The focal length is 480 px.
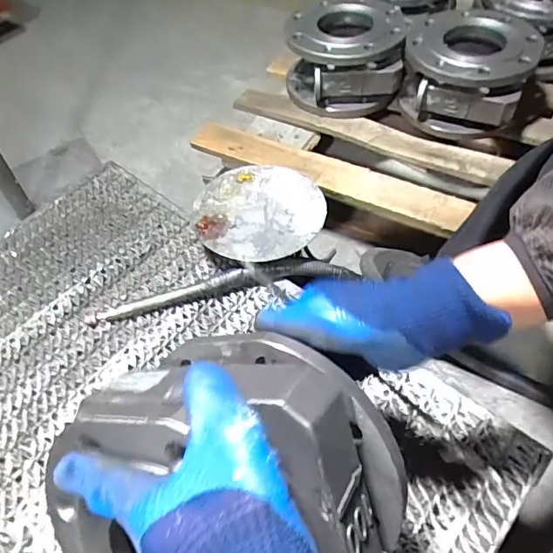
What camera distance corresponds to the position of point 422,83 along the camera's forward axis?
2.601 ft

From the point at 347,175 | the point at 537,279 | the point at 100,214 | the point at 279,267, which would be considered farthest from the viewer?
the point at 347,175

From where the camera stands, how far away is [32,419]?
0.512 m

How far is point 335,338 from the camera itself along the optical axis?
0.316 meters

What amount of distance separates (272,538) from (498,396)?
1.988ft

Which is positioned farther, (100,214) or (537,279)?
(100,214)

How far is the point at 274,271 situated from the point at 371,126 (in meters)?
0.437

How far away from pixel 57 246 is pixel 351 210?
49.1 cm

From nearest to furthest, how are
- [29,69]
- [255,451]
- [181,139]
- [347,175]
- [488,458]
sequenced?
[255,451]
[488,458]
[347,175]
[181,139]
[29,69]

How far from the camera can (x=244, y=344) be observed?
33.7 cm

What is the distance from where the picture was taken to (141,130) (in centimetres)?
112.7

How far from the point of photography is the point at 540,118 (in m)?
0.848

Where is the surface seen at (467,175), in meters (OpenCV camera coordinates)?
(0.316, -0.167, 0.805)

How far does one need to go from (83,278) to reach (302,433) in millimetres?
457

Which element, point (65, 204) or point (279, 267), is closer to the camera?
point (279, 267)

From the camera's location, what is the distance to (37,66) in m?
1.286

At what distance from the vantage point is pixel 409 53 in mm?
839

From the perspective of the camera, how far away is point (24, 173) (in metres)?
0.977

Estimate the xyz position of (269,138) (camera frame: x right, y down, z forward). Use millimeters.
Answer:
(-13, -249, 873)

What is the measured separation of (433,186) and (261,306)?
56.1cm

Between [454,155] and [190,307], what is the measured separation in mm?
519

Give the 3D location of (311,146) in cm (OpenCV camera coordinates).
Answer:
(6.3, -23.4, 87.2)

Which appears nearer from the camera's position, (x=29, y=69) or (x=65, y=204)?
(x=65, y=204)
